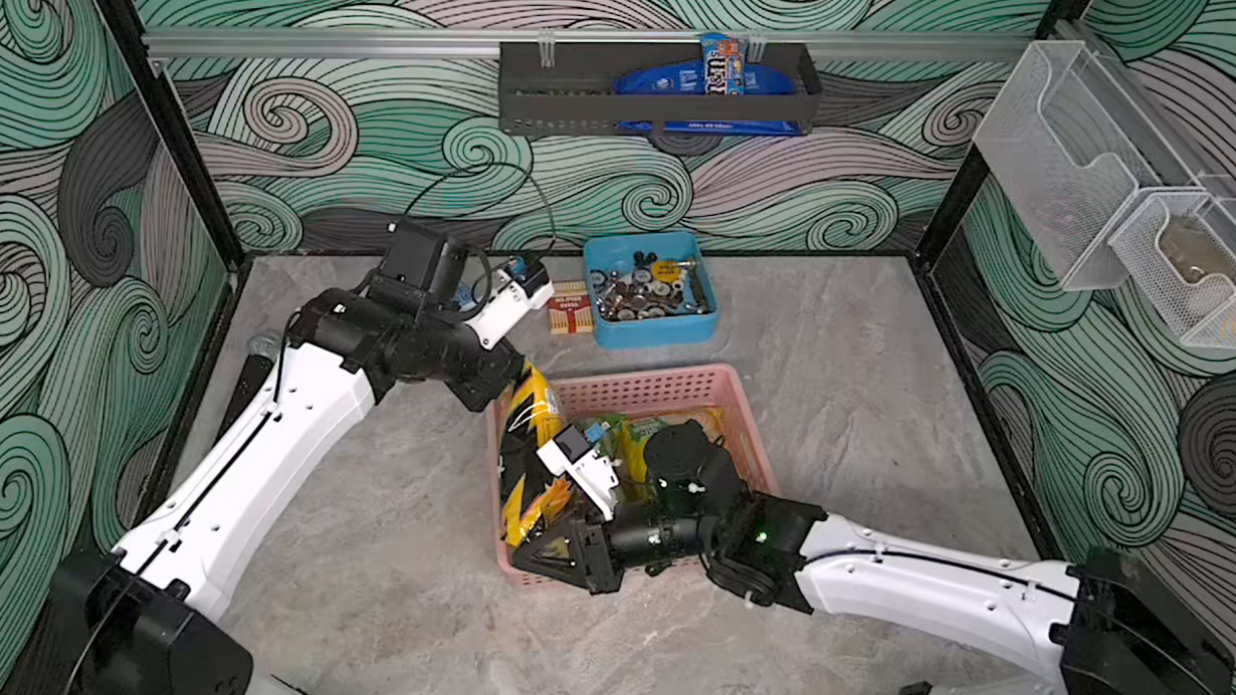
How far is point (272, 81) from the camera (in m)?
1.032
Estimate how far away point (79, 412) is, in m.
0.878
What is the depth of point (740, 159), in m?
1.144
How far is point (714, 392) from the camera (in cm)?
101.9
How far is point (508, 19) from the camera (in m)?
0.973
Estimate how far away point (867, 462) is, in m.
0.989
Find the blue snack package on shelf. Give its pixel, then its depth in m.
(723, 69), 0.915 m
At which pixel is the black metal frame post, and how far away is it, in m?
(179, 119), 1.062 m
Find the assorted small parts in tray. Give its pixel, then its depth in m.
(652, 289), 1.174 m
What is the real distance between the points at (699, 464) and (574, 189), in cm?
68.1
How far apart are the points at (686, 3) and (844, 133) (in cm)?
33.5
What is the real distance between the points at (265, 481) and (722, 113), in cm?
69.1
